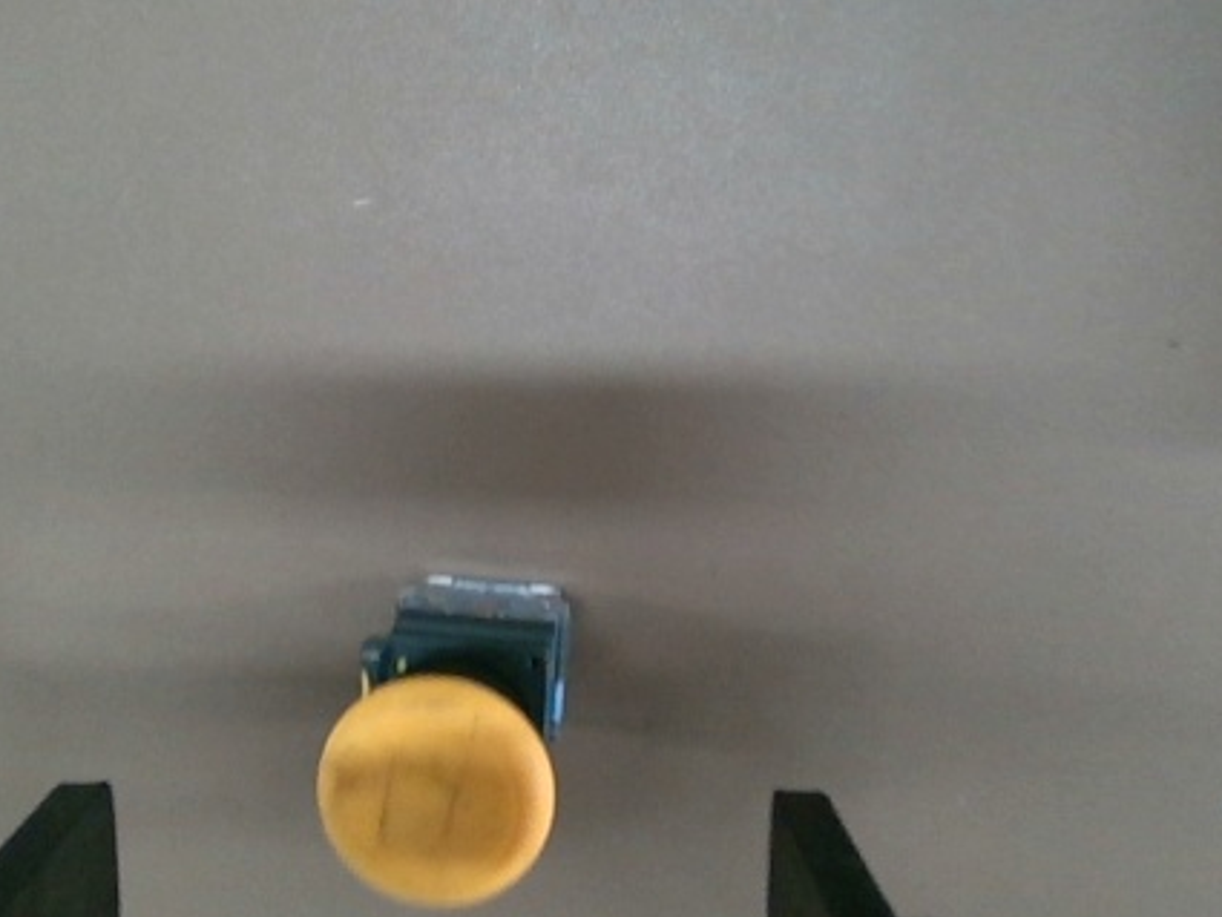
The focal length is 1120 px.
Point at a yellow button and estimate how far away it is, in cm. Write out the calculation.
Position in the image: (435, 777)
Edge pixels: (317, 791), (553, 791)
Apparent size = 553 − 317 = 236 px
Actual size ≈ 3.8 cm
Distance = focal length × actual size / apparent size = 1120 × 3.8 / 236 = 18.0 cm
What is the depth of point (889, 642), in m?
0.250
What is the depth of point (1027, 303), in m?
0.238
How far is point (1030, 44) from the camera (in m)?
0.232
